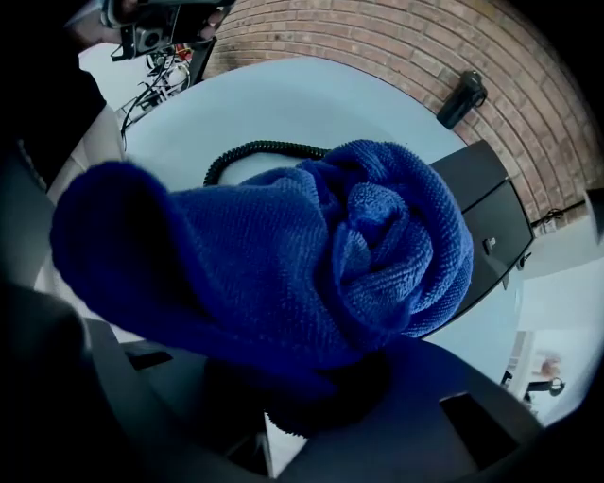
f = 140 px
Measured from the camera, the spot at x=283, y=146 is 14.3 centimeters away.
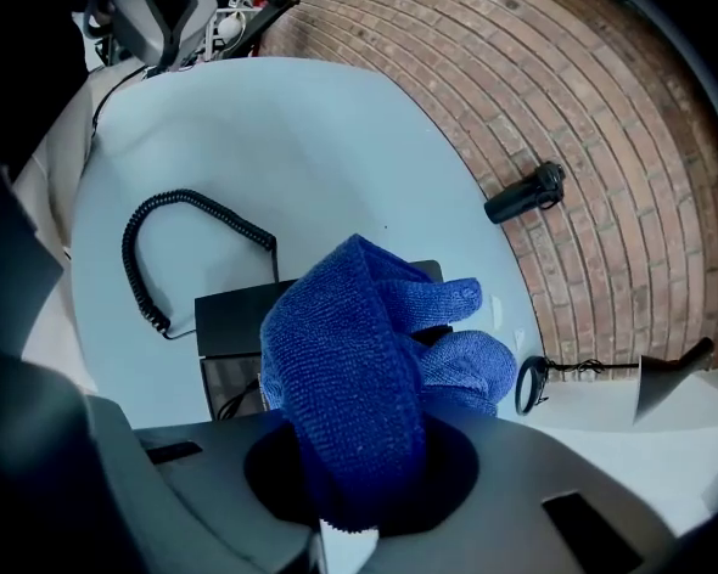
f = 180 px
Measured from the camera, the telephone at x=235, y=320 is 11.7 centimeters away.
